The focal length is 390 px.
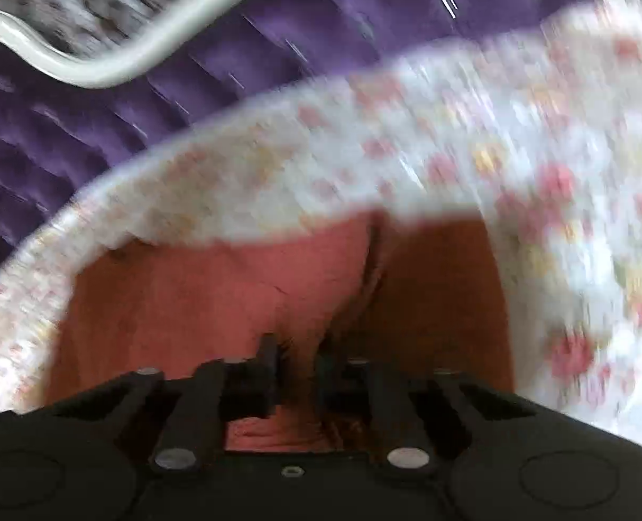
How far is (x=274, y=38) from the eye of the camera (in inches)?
16.33

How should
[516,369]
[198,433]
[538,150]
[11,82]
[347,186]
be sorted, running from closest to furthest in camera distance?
[198,433], [516,369], [538,150], [347,186], [11,82]

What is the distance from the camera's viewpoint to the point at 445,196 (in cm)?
23.2

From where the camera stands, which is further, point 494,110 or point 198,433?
point 494,110

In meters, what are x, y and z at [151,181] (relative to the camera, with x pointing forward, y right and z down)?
(0.473, -0.220, -0.103)

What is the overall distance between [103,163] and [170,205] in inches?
12.67

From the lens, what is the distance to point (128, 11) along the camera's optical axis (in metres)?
0.517

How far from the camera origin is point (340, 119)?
359 millimetres

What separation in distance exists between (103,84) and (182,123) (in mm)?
171

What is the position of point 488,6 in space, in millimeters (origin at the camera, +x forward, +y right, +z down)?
(334, 188, -272)

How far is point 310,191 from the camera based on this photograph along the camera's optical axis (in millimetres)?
300

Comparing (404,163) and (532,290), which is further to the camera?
(404,163)

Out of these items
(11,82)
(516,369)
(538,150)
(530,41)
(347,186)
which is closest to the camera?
(516,369)

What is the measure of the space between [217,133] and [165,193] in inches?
4.07

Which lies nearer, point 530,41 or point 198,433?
point 198,433

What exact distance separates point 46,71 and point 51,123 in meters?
0.101

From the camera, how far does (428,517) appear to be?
0.045 m

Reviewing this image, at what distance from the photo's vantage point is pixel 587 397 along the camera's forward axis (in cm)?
12.5

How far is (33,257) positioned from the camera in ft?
1.814

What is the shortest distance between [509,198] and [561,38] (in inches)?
9.92

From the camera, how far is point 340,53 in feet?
1.343

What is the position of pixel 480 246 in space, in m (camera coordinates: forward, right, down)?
(0.172, 0.074, -0.006)

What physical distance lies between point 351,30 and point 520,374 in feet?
1.292
